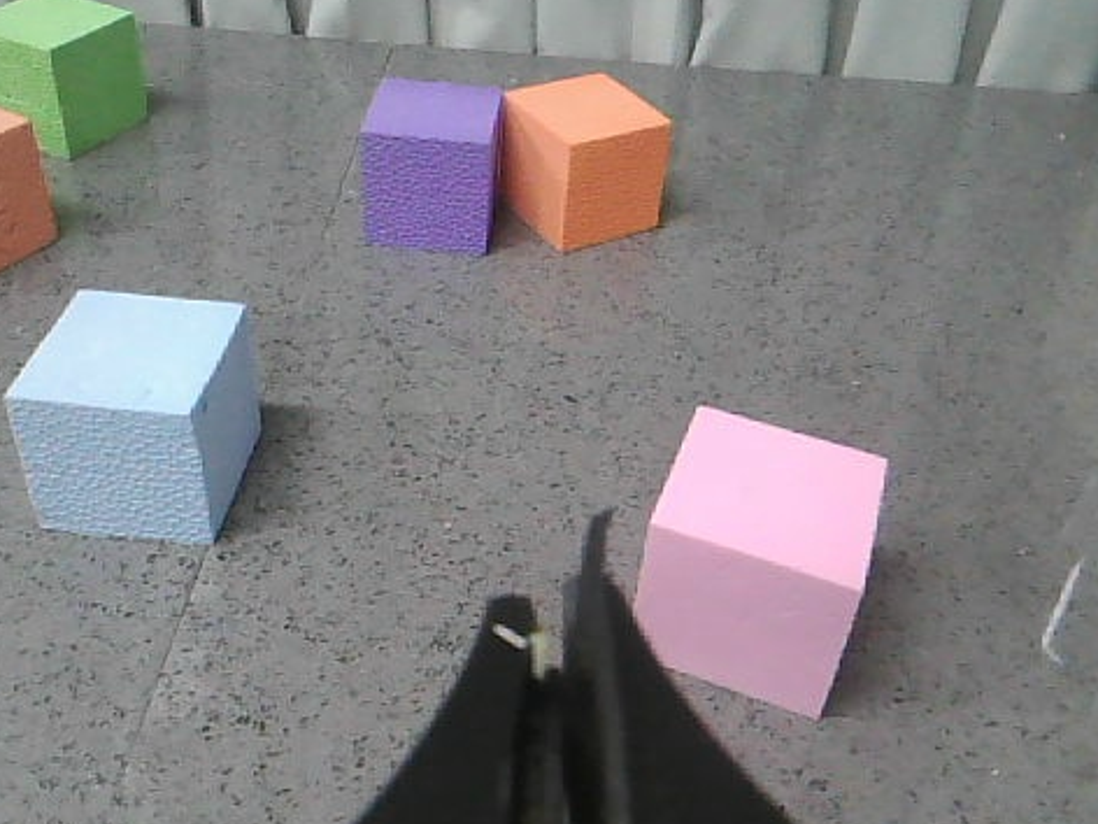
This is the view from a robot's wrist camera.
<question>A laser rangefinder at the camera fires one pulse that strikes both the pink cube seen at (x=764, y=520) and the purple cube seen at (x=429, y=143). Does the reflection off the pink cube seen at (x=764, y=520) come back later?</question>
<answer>No</answer>
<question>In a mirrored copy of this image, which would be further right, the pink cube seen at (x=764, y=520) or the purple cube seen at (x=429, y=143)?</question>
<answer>The purple cube</answer>
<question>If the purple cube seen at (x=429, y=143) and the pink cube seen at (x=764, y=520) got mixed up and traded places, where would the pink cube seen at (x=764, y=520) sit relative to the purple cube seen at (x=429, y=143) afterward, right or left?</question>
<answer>Left</answer>
